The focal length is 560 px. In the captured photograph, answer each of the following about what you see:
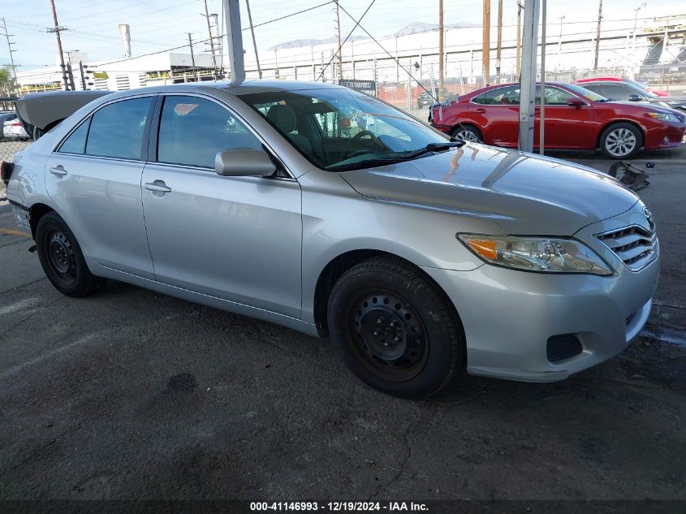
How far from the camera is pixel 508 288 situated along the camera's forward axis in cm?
240

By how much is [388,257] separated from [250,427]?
3.53 ft

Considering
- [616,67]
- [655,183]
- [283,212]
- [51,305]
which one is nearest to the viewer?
[283,212]

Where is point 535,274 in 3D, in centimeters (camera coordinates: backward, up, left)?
(-239, -8, -82)

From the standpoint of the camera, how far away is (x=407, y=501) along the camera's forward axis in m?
2.22

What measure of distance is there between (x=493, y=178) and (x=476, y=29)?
58.2 meters

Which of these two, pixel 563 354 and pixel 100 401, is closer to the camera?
pixel 563 354

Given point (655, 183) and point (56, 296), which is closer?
point (56, 296)

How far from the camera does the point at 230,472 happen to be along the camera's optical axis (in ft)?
7.97

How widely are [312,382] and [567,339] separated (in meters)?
1.39

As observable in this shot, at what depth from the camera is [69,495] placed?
2340mm

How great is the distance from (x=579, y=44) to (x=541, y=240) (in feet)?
152

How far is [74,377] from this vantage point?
333 cm

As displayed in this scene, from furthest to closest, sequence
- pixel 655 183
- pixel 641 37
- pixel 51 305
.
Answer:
pixel 641 37, pixel 655 183, pixel 51 305

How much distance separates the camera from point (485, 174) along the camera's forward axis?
3.04m

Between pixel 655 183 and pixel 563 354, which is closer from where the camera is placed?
pixel 563 354

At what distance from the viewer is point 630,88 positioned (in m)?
13.4

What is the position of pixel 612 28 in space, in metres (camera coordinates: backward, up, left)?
(-47.59, 19.45, -22.98)

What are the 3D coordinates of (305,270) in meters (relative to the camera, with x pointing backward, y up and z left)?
(-2.98, -0.07, 0.20)

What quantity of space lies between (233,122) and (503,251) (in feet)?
5.92

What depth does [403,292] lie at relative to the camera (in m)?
2.64

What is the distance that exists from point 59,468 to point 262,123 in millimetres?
2030

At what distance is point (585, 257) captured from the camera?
2455mm
